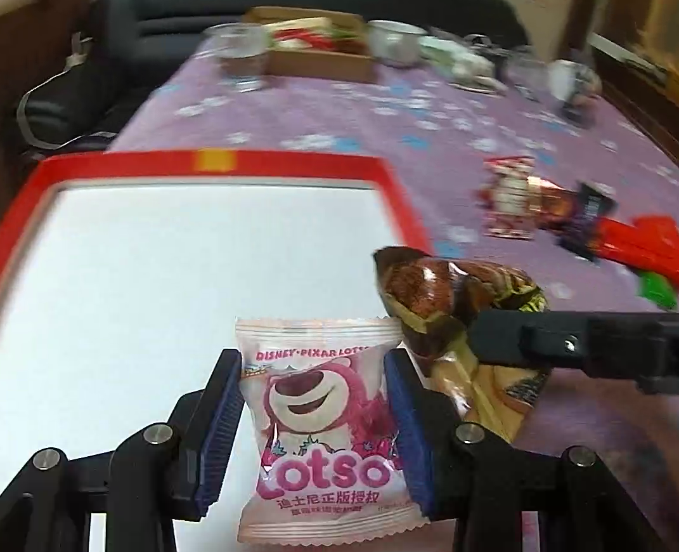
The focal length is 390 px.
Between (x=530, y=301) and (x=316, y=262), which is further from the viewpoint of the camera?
(x=316, y=262)

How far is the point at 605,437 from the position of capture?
0.179m

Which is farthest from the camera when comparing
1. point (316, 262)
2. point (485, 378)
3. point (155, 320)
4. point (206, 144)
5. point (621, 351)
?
point (206, 144)

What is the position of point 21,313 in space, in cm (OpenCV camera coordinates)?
(-17.6, 2.4, 16.5)

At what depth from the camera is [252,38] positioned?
380 mm

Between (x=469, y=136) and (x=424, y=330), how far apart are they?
0.347 m

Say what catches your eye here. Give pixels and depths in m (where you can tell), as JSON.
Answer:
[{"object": "pink Lotso snack packet", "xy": [324, 427], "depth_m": 0.103}, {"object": "brown packet", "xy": [453, 298], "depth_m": 0.127}, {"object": "glass", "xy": [239, 56]}, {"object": "red-rimmed box", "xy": [129, 285], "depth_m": 0.197}, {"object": "cardboard box", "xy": [319, 48]}]

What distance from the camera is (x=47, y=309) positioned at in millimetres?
173

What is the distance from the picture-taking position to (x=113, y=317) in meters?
0.181

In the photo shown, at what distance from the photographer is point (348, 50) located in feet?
1.693

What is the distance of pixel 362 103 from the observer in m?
0.421

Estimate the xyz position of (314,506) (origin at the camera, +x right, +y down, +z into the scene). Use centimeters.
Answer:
(-0.6, 6.1, 9.0)

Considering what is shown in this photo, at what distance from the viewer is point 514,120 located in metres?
0.473

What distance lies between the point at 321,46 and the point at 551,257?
45.6 cm

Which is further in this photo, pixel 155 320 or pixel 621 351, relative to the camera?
pixel 155 320

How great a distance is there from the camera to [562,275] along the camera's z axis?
27.3cm

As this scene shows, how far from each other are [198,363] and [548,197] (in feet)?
1.005

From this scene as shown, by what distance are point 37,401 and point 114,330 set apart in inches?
2.26
